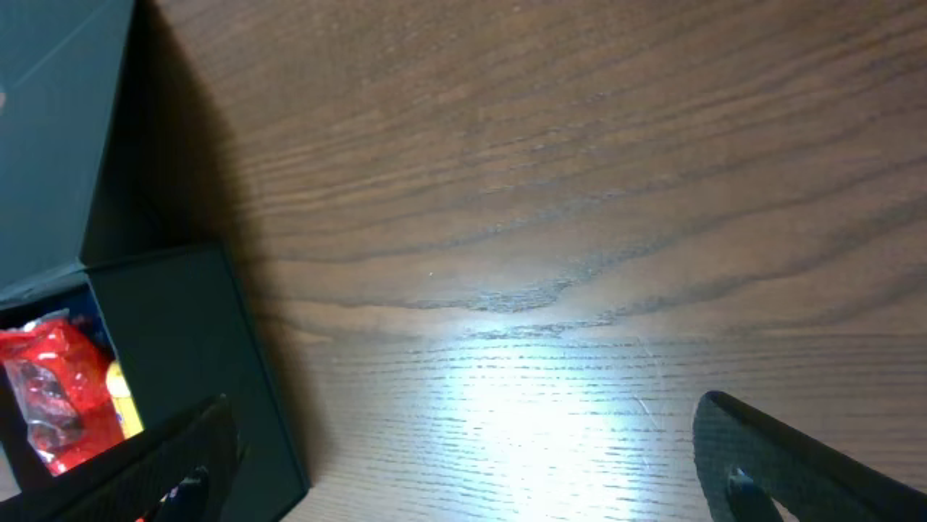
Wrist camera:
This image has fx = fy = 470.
I need to move sideways to line up with the lid, and the move is 28 centimeters to the left.
The distance from the camera to the lid is 33 centimeters.
Relative to where the jaws point in the wrist view, the lid is 8 centimeters up.
